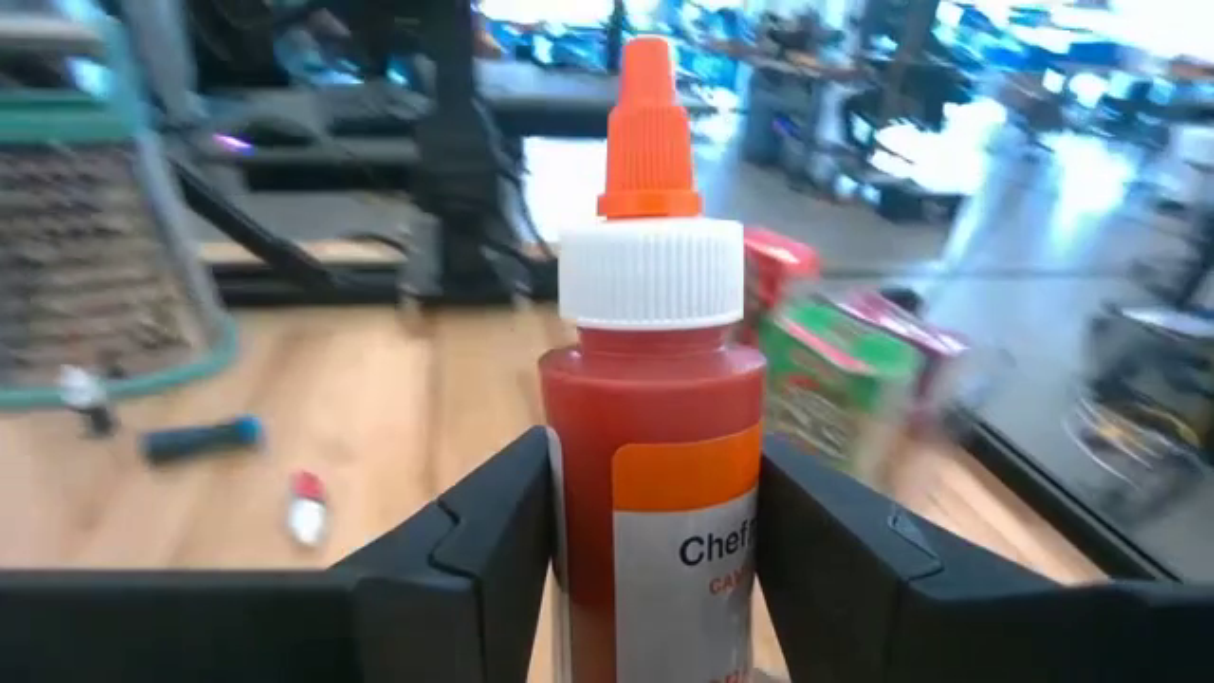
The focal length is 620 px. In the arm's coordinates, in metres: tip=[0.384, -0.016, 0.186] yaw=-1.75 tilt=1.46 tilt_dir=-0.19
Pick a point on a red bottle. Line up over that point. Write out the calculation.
Red bottle: at (653, 410)
Going straight down, the gripper lands at: (661, 451)
Gap right in the picture ≈ -0.006 m
Gap up in the picture ≈ -0.018 m (measured in the arm's xy plane; from this camera angle, the point appears above the landing spot)
Picture right, in the arm's axes = (cos(yaw), sin(yaw)) = (cos(-1.75), sin(-1.75)) = (-0.178, -0.984)
Picture up, in the arm's axes = (-sin(yaw), cos(yaw)) = (0.984, -0.178)
Move = gap right × picture right + gap up × picture up = -0.006 × (-0.178, -0.984) + (-0.018) × (0.984, -0.178) = (-0.017, 0.009) m
New position = tip + move = (0.384, -0.016) + (-0.017, 0.009) = (0.367, -0.007) m
Distance to move = √((-0.017)² + 0.009²) = 0.019 m
Lined up before moving (within 0.02 m)? 0.019 < 0.02, so yes
